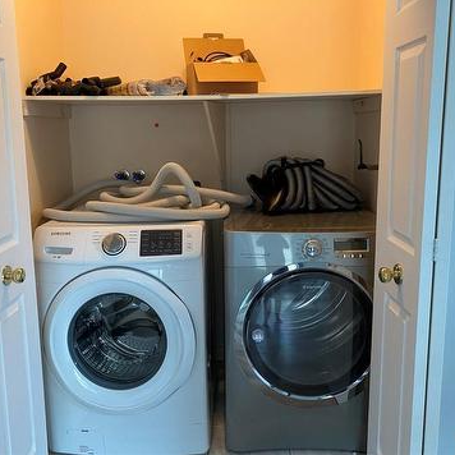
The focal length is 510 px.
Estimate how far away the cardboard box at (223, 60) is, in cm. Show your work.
Opposite edges: (185, 74), (264, 74)
Real span ~ 33.8 cm
Span in pixels = 264 - 185 = 79 px
Distance = focal length * real span / span in pixels = 510 * 33.8 / 79 = 218.2 cm
